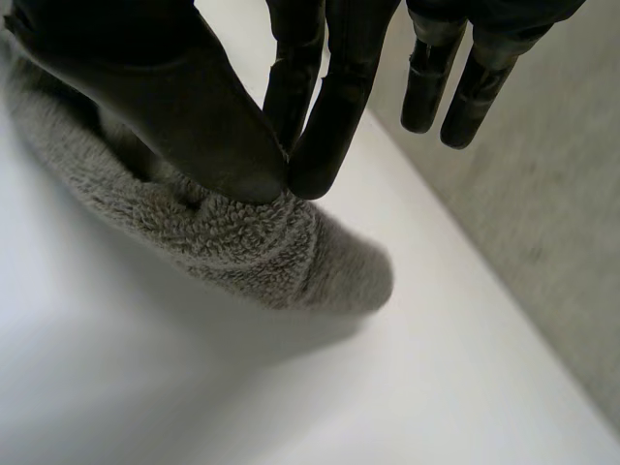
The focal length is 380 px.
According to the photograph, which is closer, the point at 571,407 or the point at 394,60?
the point at 571,407

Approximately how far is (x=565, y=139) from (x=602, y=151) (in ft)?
0.167

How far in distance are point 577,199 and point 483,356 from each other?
0.307 meters

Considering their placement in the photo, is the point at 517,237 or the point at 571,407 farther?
the point at 517,237

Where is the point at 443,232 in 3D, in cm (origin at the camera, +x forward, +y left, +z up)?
(61.5, -22.0, -0.4)

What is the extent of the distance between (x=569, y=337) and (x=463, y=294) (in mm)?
211

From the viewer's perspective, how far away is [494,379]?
414mm

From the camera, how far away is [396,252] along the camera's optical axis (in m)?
0.457

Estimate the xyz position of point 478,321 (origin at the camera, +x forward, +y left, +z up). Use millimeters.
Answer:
(482, -218, -117)

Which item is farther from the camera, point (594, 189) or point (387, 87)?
point (387, 87)

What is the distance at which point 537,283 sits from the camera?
23.55 inches

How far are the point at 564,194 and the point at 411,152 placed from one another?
0.274 m

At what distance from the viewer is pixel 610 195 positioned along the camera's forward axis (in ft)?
1.768

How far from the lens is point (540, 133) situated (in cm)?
60.1

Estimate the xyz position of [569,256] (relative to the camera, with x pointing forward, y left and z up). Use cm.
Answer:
(57.1, -39.6, -4.1)

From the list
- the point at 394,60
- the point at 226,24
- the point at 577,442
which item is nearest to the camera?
the point at 577,442

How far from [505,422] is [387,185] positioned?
34.1cm

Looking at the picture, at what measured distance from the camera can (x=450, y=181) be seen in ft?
2.281

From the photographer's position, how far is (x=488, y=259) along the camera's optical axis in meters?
0.649

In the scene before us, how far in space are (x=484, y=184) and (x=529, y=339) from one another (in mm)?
260

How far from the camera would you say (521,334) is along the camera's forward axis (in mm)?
547

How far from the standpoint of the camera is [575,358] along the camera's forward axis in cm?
56.1

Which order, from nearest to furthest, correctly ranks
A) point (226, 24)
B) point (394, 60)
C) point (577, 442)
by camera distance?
point (577, 442)
point (226, 24)
point (394, 60)
